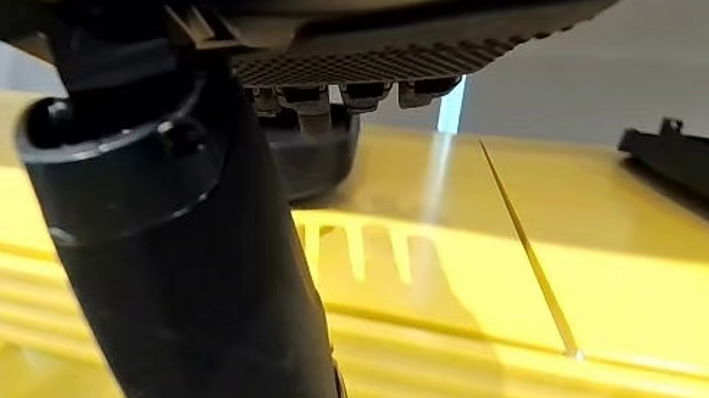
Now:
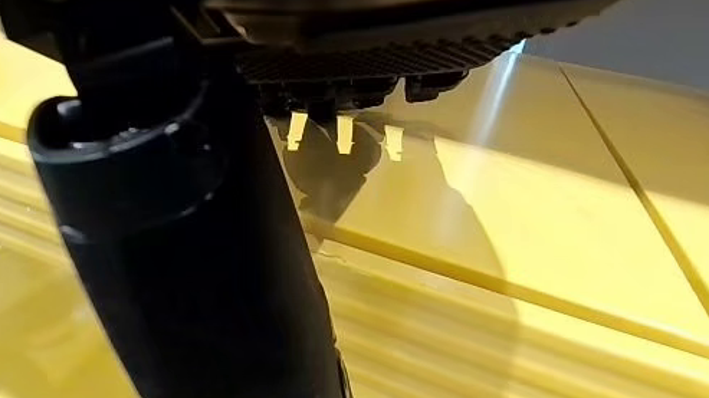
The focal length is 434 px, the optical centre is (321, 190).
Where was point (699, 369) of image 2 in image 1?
[549, 363]
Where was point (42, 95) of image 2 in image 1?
hidden
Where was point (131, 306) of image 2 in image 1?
on the gripper
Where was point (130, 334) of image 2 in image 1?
on the gripper
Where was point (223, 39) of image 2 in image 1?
on the gripper
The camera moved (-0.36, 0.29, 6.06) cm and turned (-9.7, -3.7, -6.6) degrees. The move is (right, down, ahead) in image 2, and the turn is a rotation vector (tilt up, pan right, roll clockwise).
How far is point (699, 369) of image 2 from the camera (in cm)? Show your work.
Same point in image 1: (549, 363)
Lens distortion: small
Without the rotation = (549, 363) rotated by (9.7, 3.7, 6.6) degrees = (555, 313)
Parallax in x = 555 - 699 = -144 px
Pixels from centre = 555 - 321 = 234 px
Depth = (focal length * move right - pixels from centre * move ahead) / parallax = (434 * (-0.36) - 234 * 6.06) / (-144) = (-156.24 - 1418.04) / (-144) = -1574.28 / (-144) = 10.9 cm
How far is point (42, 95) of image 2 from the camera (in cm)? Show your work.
Same point in image 1: hidden, so can't triangulate
Depth by eye ~ 18.5 cm
